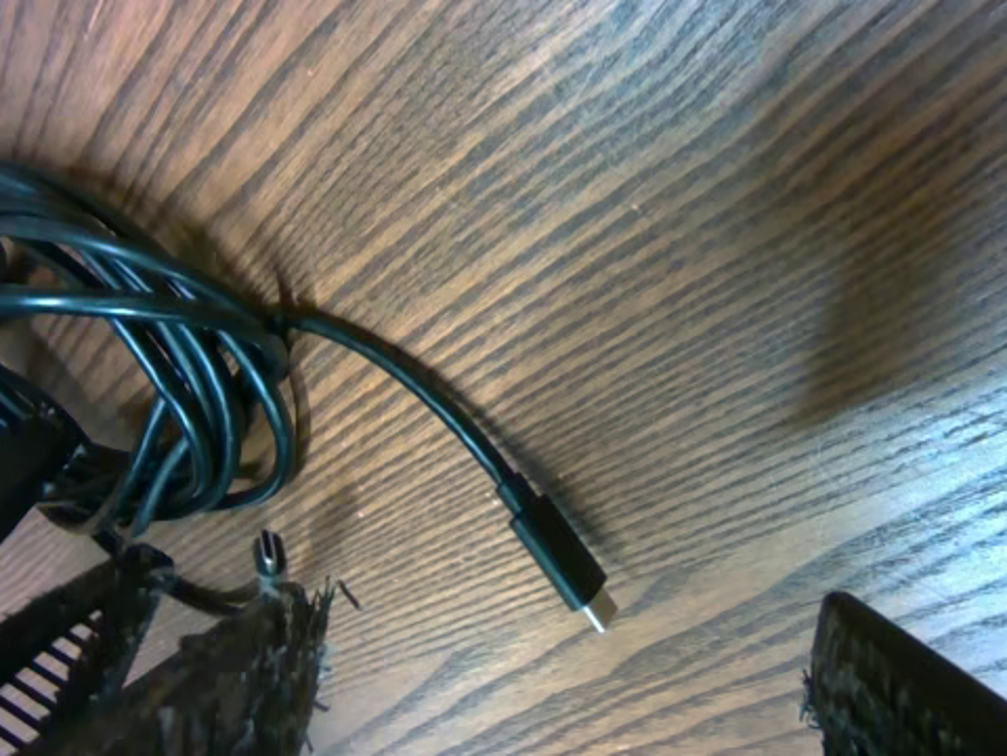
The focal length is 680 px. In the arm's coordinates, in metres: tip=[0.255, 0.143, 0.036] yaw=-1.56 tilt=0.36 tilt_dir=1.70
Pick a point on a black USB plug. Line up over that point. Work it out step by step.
Black USB plug: at (540, 526)
Spot straight below the gripper: (662, 454)
Gap right in the picture ≈ -0.024 m
Gap up in the picture ≈ -0.022 m
Picture right, in the arm's axes = (cos(yaw), sin(yaw)) = (cos(-1.56), sin(-1.56)) = (0.011, -1.000)
Picture up, in the arm's axes = (-sin(yaw), cos(yaw)) = (1.000, 0.011)
Move = gap right × picture right + gap up × picture up = -0.024 × (0.011, -1.000) + (-0.022) × (1.000, 0.011) = (-0.022, 0.024) m
Target = tip + move = (0.255, 0.143) + (-0.022, 0.024) = (0.233, 0.167) m
Length of the move = √((-0.022)² + 0.024²) = 0.033 m
Lined up before the move (within 0.02 m)? 0.033 ≥ 0.02, so no
